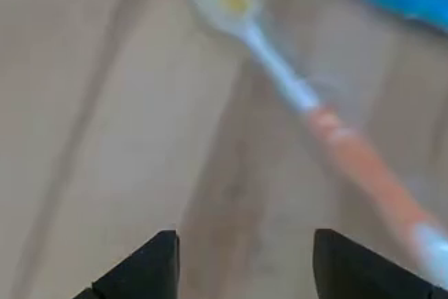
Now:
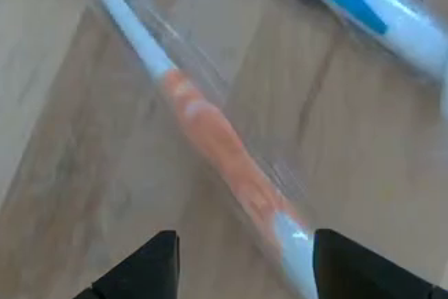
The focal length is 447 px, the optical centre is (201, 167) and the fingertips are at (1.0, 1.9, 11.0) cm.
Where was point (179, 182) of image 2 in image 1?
[327, 199]
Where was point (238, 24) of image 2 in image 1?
[371, 60]
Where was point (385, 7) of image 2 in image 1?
out of view
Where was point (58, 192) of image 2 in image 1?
[225, 210]
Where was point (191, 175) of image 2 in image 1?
[338, 193]
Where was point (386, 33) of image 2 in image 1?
out of view
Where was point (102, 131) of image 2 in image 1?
[260, 159]
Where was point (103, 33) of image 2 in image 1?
[258, 80]
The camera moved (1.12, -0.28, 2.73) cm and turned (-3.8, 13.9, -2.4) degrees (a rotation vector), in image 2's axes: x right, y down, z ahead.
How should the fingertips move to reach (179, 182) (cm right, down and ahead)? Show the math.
Match in image 1: (327, 199)
Lens distortion: small
Without the rotation = (327, 199) rotated by (3.8, -13.9, 2.4) degrees = (214, 171)
Shift in x = 214 - 179 = 35 px
Pixels from centre = 214 - 201 = 13 px
Depth = (focal length · move right - pixels from centre · move ahead) / shift = (447 · 1.12 - 13 · 2.73) / 35 = (500.64 - 35.49) / 35 = 465.15 / 35 = 13.3 cm
Right of the camera = (x - centre x) · depth / focal length = (179 - 201) · 13.3 / 447 = -0.7 cm
Down from the camera = (y - centre y) · depth / focal length = (182 - 167) · 13.3 / 447 = 0.4 cm
Offset = (right, down, depth) - fingertips = (-0.7, 0.4, 13.3) - (1.0, 1.9, 11.0) = (-1.7, -1.5, 2.3) cm
Would closing now pinch that exact spot? no
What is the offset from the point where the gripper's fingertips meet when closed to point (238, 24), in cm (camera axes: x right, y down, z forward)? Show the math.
Match in image 1: (371, 60)
Lens distortion: small
Without the rotation = (371, 60) rotated by (3.8, -13.9, 2.4) degrees = (262, 40)
Shift in x = 262 - 238 = 24 px
Pixels from centre = 262 - 201 = 61 px
Depth = (focal length · move right - pixels from centre · move ahead) / shift = (447 · 1.12 - 61 · 2.73) / 24 = (500.64 - 166.53) / 24 = 334.11 / 24 = 13.9 cm
Right of the camera = (x - centre x) · depth / focal length = (238 - 201) · 13.9 / 447 = 1.2 cm
Down from the camera = (y - centre y) · depth / focal length = (24 - 167) · 13.9 / 447 = -4.4 cm
Offset = (right, down, depth) - fingertips = (1.2, -4.4, 13.9) - (1.0, 1.9, 11.0) = (0.2, -6.3, 2.9) cm
Would closing now pinch that exact spot? no
